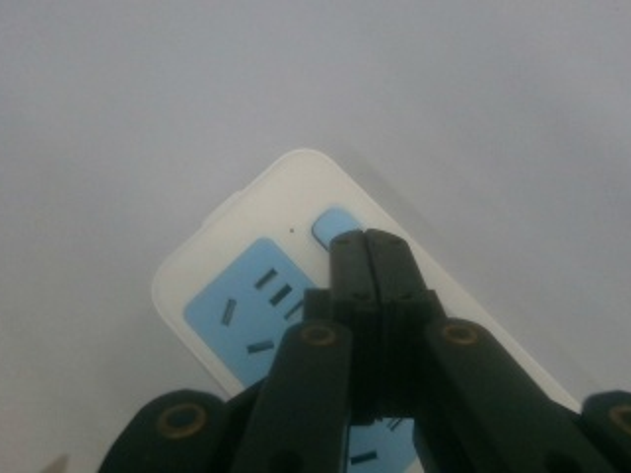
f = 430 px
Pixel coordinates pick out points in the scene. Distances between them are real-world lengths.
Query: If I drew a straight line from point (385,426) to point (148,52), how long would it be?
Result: Roughly 16.5 centimeters in a straight line.
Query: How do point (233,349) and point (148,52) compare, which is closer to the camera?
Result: point (233,349)
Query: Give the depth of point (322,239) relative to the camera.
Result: Its depth is about 13.2 centimeters.
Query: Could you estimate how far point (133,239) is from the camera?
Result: Approximately 16.2 centimeters.
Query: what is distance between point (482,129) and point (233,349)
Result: About 12.6 centimeters, straight-line.
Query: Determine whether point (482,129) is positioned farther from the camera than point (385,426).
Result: yes
